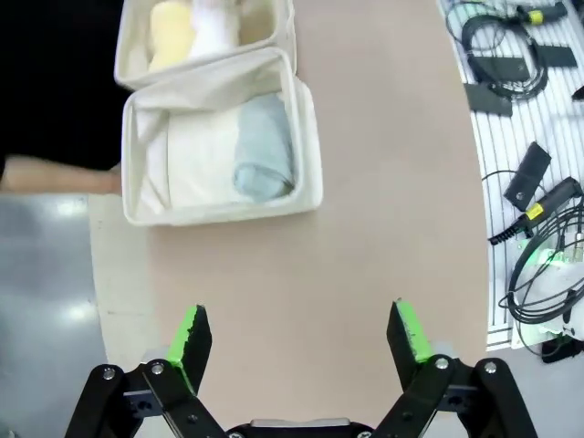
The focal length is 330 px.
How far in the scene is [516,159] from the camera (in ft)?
1.92

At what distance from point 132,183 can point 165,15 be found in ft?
1.08

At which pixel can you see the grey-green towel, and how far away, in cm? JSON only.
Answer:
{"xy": [263, 160], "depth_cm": 36.3}

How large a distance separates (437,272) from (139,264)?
150.5 cm

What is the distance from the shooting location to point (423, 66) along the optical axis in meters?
0.49

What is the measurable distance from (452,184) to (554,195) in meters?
0.30

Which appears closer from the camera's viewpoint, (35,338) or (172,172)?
(172,172)

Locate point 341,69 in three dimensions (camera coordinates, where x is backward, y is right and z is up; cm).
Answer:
(-51.7, 8.8, 26.1)

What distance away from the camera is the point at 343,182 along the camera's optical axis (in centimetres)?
51.6

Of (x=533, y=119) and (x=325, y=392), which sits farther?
(x=533, y=119)

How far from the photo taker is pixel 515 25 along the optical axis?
0.56m

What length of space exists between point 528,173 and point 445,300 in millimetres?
353

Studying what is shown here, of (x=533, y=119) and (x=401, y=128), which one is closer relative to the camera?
(x=401, y=128)

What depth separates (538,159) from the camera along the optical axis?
55.8 cm

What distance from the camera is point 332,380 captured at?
51.2cm

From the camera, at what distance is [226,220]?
0.55 meters

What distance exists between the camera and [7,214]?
187.1 centimetres

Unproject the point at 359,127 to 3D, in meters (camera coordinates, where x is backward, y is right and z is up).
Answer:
(-0.511, 0.111, 0.155)
